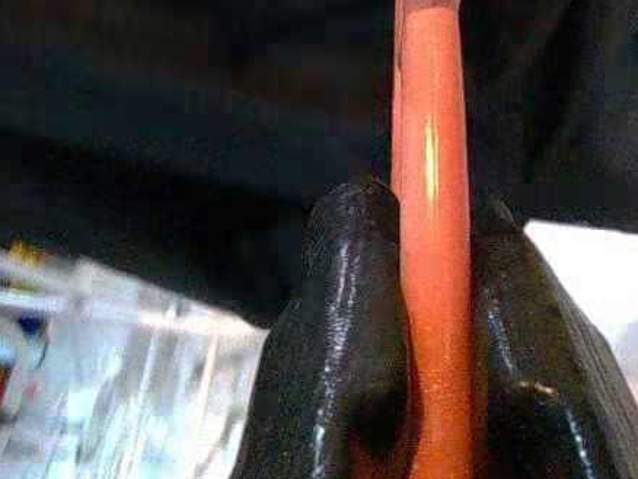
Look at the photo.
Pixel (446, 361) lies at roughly 6.4 cm from the camera.
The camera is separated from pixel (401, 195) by 7.3 cm.
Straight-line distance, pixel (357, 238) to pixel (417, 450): 2.4 cm.
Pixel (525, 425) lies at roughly 5.5 cm from the camera.
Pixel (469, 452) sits 6.2 cm from the camera.
